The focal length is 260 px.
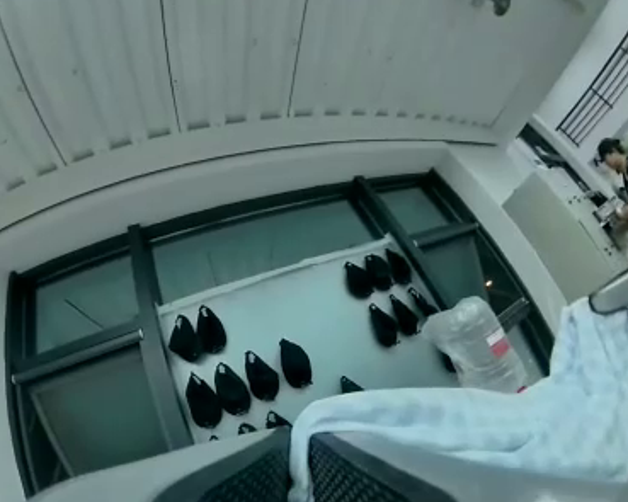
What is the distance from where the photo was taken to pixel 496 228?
6.780 ft

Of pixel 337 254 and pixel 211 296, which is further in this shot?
pixel 337 254

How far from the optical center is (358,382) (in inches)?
50.06

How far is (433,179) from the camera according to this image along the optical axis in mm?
2537

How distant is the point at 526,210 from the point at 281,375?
2215mm

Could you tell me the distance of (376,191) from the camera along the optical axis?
232.2cm

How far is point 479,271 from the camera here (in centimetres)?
205.2

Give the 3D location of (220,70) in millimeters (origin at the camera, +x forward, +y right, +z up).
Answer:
(1310, -509, 1049)

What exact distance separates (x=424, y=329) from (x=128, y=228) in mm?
1806

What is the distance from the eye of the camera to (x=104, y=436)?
898 millimetres

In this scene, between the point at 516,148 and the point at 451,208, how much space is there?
2019mm

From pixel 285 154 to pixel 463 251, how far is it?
163.5 cm

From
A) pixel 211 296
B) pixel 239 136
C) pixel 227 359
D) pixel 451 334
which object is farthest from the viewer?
pixel 239 136

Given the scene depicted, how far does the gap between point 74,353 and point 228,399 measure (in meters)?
0.863

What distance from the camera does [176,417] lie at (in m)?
0.899

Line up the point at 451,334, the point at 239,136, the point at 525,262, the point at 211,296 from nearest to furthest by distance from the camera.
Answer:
the point at 451,334, the point at 211,296, the point at 239,136, the point at 525,262

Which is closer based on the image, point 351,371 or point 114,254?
point 351,371

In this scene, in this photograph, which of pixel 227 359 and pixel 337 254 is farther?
pixel 337 254

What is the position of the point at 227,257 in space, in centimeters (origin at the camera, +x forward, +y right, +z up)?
(165.9, -57.5, -3.6)

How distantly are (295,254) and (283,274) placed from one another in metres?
0.249

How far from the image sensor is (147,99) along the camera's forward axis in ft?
3.994

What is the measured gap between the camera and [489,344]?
2.897 ft

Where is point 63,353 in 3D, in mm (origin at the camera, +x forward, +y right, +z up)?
(924, -1303, -475)
